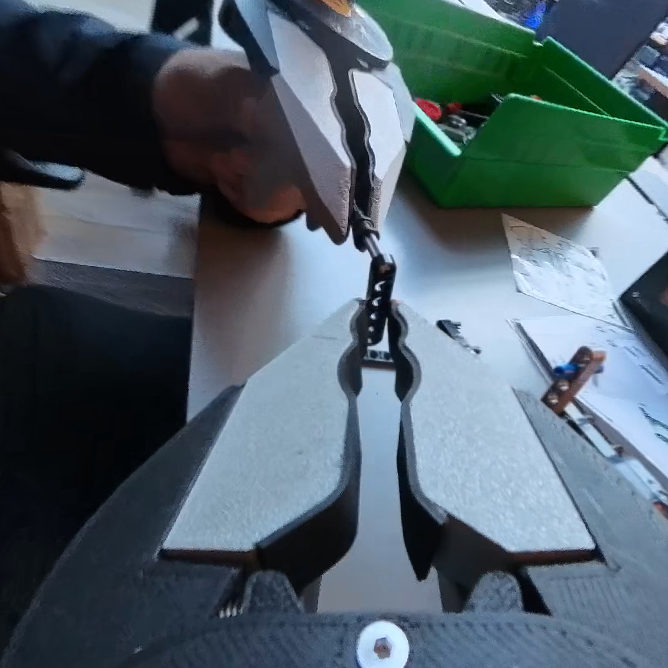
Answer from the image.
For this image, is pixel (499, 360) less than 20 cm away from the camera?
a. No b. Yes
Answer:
a
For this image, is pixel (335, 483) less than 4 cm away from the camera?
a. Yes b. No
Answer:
b
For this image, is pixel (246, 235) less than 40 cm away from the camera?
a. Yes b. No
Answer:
a
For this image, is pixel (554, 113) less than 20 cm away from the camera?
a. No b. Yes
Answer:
a
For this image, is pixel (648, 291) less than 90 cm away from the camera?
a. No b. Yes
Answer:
b
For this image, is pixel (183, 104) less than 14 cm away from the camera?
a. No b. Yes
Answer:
a
